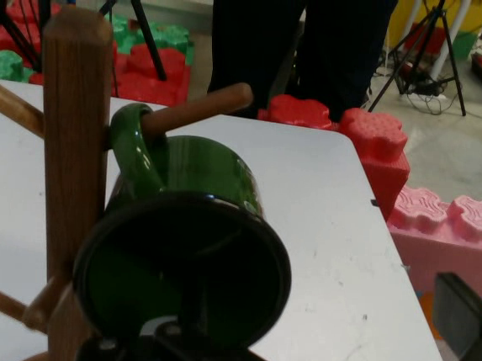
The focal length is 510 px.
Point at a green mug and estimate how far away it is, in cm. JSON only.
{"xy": [183, 246], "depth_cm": 27.9}
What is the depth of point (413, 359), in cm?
50.4
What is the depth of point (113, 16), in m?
1.357
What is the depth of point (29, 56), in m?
0.933
